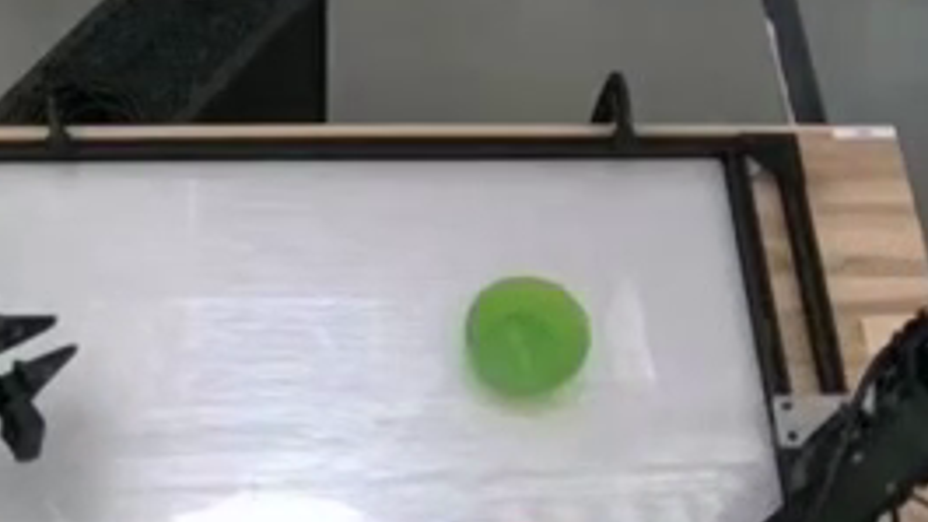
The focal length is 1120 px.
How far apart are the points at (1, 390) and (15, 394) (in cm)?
2.1
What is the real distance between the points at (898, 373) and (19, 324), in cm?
69.4
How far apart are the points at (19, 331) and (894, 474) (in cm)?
70.4
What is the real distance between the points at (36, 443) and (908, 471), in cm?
64.1
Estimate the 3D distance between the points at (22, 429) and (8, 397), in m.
0.03
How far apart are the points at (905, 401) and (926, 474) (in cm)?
4.2
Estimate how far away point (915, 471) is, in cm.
61.5
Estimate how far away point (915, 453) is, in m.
0.61
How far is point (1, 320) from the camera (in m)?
0.99
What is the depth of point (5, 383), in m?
0.94
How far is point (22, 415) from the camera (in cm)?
91.4
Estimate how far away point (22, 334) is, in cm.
100.9
